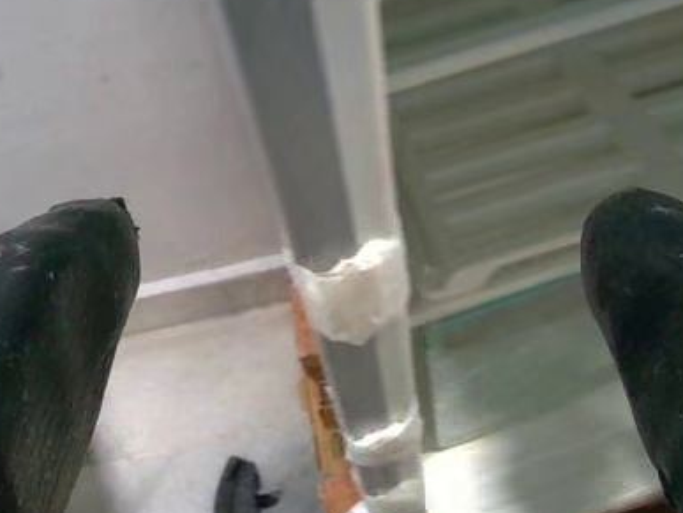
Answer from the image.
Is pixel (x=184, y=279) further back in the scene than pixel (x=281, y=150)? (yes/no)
yes
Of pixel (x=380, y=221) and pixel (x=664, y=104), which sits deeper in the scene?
pixel (x=664, y=104)
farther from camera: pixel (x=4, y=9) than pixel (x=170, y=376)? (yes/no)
no
